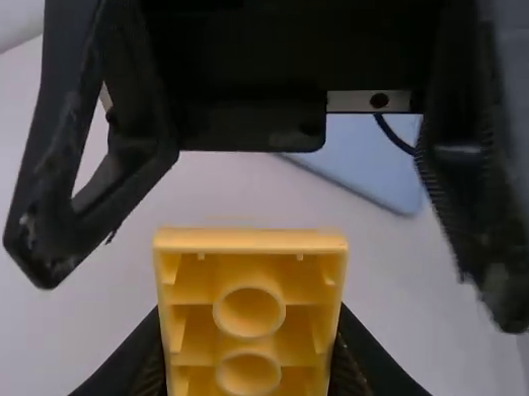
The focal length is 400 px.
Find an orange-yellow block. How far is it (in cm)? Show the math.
Pixel: (249, 297)
Edges: (160, 321), (336, 321)
Span in the image = 336 - 160 = 176 px
Real span: about 3.3 cm
Distance from the camera = focal length * real span / span in the image = 400 * 3.3 / 176 = 7.5 cm
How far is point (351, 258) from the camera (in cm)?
42.1
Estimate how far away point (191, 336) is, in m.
0.077
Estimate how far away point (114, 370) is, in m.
0.061
